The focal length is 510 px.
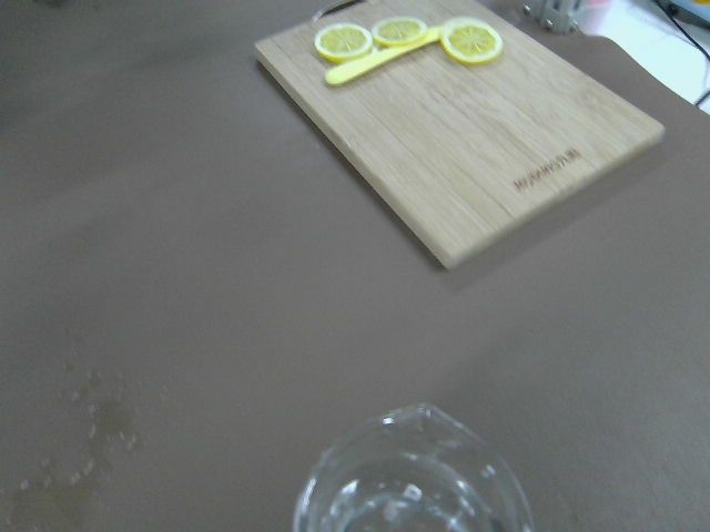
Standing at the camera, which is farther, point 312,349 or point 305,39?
point 305,39

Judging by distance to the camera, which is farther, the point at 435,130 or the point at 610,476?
the point at 435,130

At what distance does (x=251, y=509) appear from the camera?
0.306m

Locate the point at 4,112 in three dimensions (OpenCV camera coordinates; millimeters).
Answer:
(-360, -156, 523)

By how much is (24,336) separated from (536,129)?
44.4cm

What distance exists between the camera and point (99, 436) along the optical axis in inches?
13.14

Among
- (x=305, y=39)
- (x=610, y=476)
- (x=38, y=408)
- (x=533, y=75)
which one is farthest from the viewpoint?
(x=305, y=39)

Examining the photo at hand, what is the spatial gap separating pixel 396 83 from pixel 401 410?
31.3cm

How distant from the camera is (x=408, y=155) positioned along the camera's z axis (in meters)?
0.441

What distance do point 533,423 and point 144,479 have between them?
0.246 m

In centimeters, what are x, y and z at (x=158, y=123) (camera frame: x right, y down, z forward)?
(-19.5, -13.8, 50.3)

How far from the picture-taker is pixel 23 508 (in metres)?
0.311

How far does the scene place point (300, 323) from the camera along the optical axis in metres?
0.374

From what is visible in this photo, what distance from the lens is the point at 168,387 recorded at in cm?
35.1

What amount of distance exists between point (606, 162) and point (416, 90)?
0.181m

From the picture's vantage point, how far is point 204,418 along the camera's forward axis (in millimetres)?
338

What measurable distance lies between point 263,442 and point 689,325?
30.4 cm

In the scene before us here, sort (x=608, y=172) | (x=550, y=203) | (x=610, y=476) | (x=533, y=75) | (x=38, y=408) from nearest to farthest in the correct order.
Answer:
(x=610, y=476), (x=38, y=408), (x=550, y=203), (x=608, y=172), (x=533, y=75)

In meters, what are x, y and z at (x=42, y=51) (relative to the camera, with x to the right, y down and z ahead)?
(-0.357, -0.243, 0.581)

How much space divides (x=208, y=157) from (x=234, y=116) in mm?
58

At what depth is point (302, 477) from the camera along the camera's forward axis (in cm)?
31.5

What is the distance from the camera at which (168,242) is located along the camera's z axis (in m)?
0.421

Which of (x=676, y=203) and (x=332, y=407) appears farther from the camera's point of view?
(x=676, y=203)
